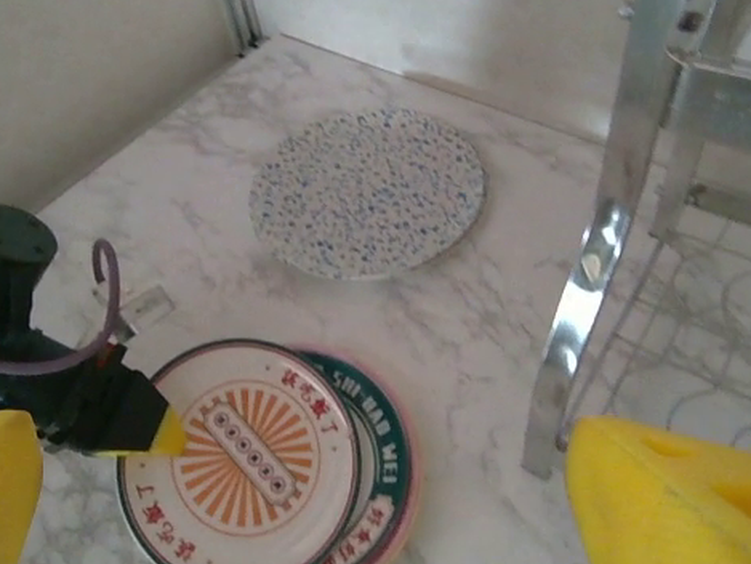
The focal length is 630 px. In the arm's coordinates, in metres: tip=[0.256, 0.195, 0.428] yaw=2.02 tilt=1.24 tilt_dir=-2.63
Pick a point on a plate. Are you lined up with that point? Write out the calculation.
Plate: at (255, 502)
Spot straight below the gripper: below the picture
Gap right in the picture ~ -0.105 m
Gap up in the picture ~ 0.141 m
Picture right, in the arm's axes = (cos(yaw), sin(yaw)) = (cos(2.02), sin(2.02)) = (-0.434, 0.901)
Picture up, in the arm's axes = (-sin(yaw), cos(yaw)) = (-0.901, -0.434)
Move = gap right * picture right + gap up * picture up = -0.105 * (-0.434, 0.901) + 0.141 * (-0.901, -0.434) = (-0.081, -0.156) m
Target = tip + move = (0.256, 0.195) + (-0.081, -0.156) = (0.175, 0.039) m
Length of the move = sqrt((-0.081)**2 + (-0.156)**2) = 0.176 m
Lined up (within 0.02 m)? 0.176 >= 0.02, so no
